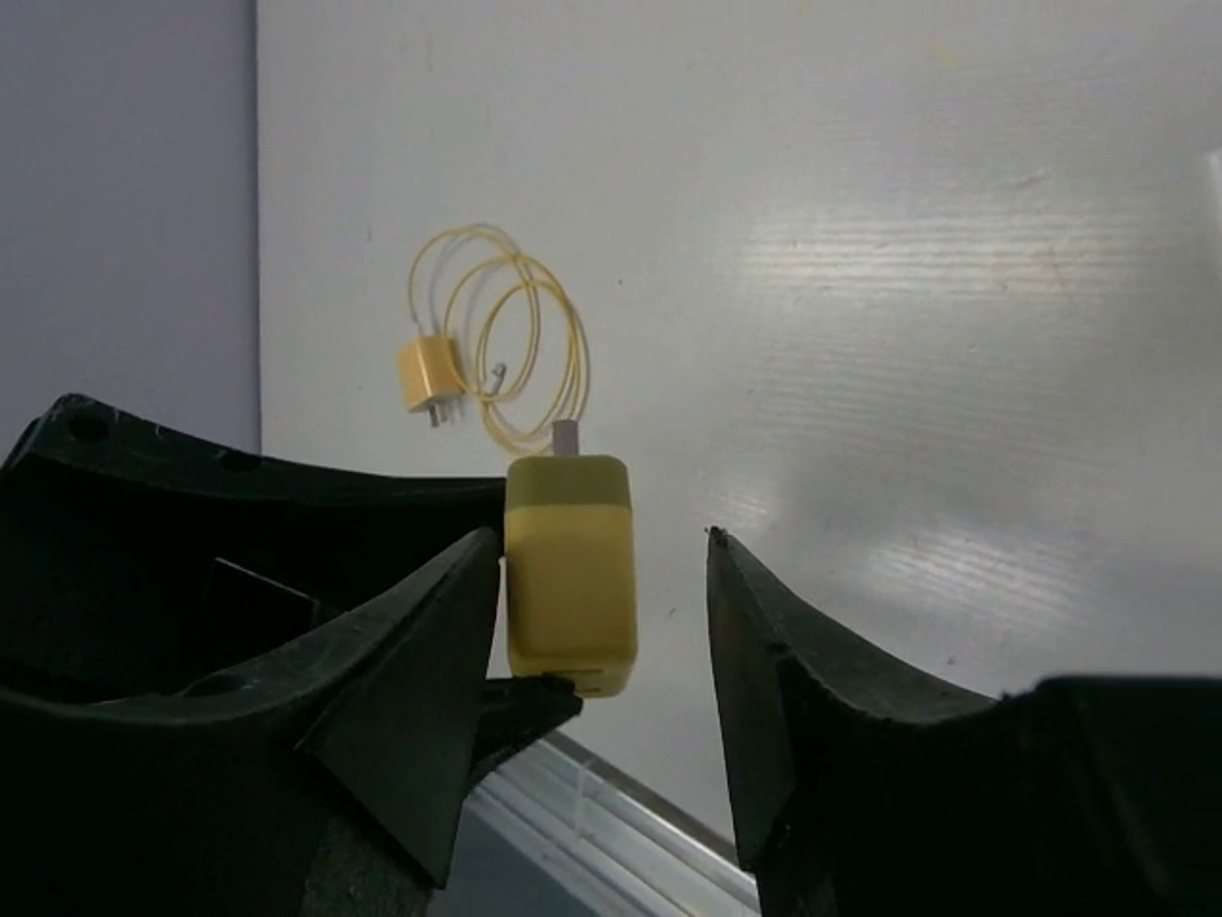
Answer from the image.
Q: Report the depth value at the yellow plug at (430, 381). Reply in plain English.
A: The depth of the yellow plug at (430, 381) is 19.7 inches.
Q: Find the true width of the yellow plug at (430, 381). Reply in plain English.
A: Edge to edge, the yellow plug at (430, 381) spans 1.6 inches.
